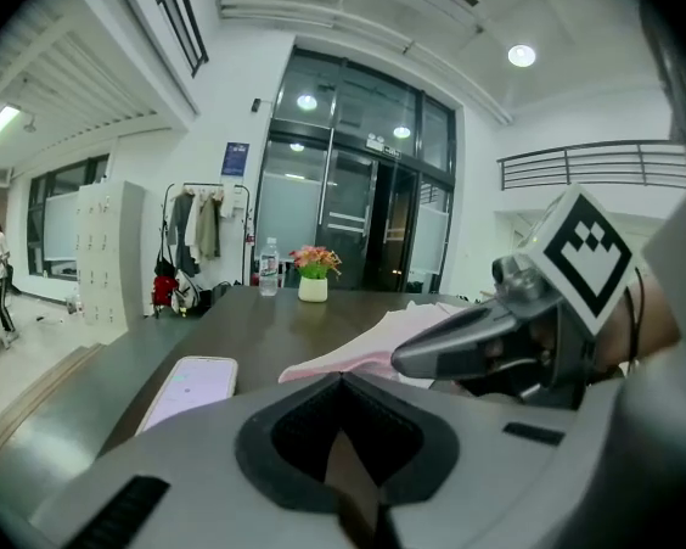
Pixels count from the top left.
I need the actual distance from the sleeve near (358,349) to point (318,224), not the on-screen one.
2.46 m.
For this image, determine the depth of the sleeve near (358,349).
0.34 m.
Point (326,162) is it farther from camera than point (173,363)?
Yes.
What is the depth value of point (200,222)?
1.53 m.
What's the spatial distance between point (173,363) and point (360,129)?
3.56 m.
